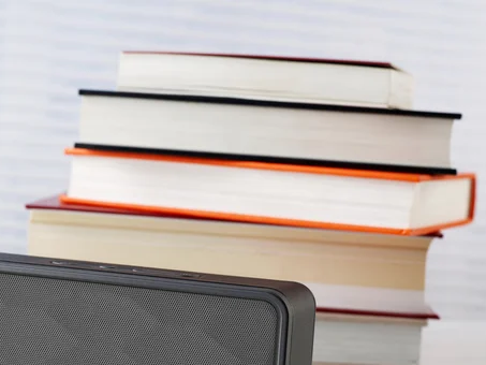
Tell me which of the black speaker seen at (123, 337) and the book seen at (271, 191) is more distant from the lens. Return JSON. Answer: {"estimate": "book"}
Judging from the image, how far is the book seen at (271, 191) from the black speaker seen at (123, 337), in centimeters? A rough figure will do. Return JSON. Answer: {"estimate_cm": 17}
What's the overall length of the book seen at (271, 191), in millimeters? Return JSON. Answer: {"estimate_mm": 236}
